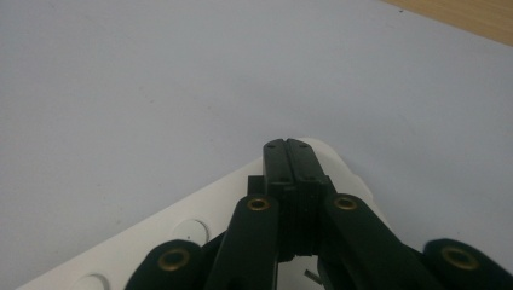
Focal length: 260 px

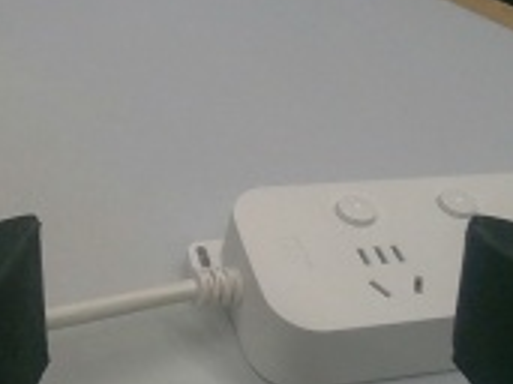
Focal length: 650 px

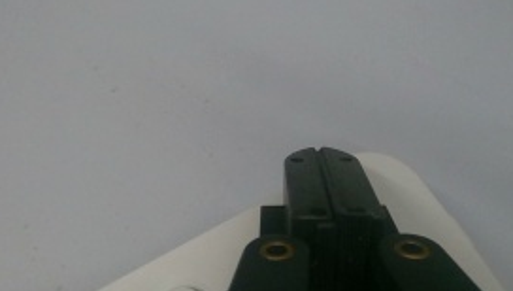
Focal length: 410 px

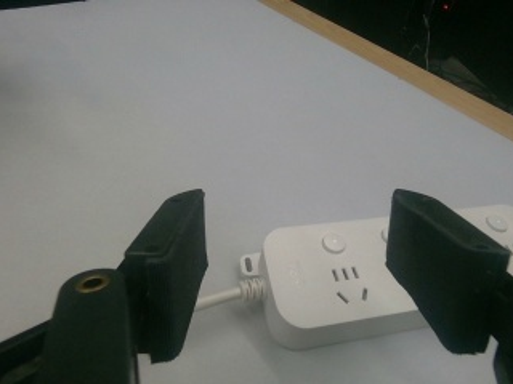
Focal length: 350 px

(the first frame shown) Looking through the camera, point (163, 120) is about 16 centimetres away.
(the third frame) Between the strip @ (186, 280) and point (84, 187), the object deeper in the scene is point (84, 187).
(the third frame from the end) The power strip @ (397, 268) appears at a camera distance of 22 centimetres.
